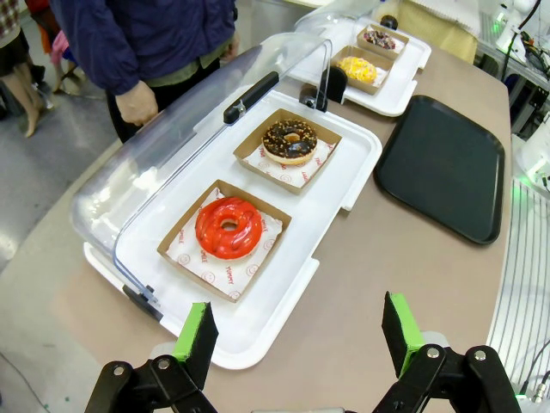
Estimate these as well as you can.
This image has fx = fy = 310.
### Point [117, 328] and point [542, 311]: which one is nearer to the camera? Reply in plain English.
In this photo, of point [117, 328] and point [542, 311], the one closer to the camera is point [117, 328].

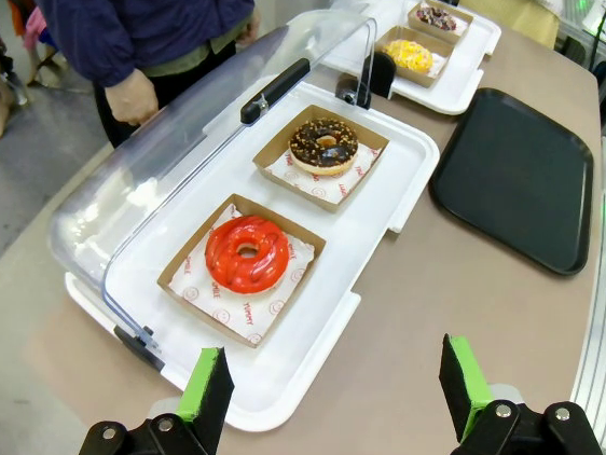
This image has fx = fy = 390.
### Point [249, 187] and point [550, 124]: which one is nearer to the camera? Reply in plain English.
In this photo, of point [249, 187] and point [550, 124], the one closer to the camera is point [249, 187].

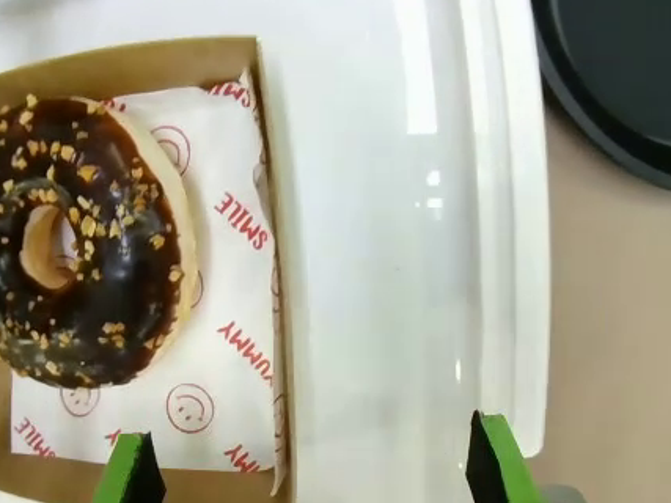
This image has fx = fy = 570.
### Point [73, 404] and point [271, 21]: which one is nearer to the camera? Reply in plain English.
In this photo, of point [73, 404] and point [271, 21], the one closer to the camera is point [271, 21].

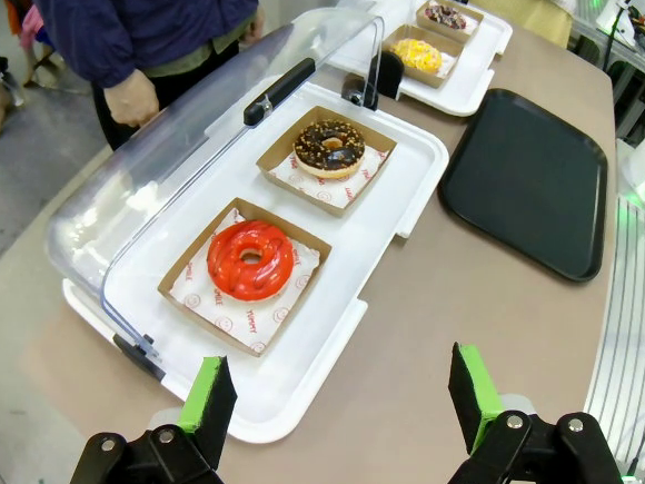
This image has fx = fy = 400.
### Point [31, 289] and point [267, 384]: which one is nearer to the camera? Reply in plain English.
In this photo, of point [31, 289] and point [267, 384], the one closer to the camera is point [267, 384].

